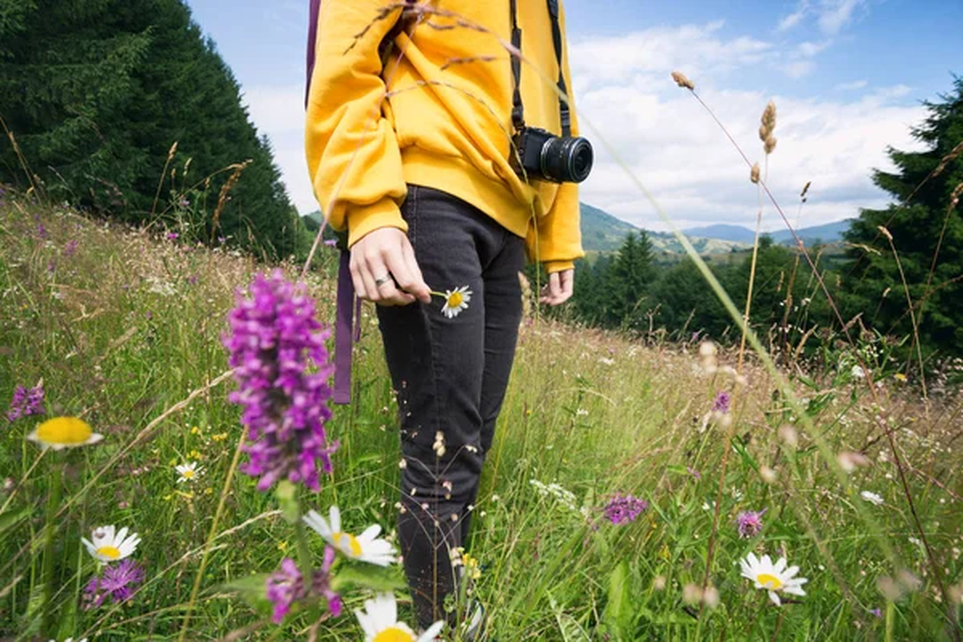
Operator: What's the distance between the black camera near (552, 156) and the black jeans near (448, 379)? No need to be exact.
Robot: 41 cm
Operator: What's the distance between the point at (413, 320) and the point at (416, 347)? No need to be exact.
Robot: 5 cm
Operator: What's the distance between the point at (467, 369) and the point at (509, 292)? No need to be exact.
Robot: 17 cm
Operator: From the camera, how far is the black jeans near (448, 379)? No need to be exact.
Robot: 109 cm
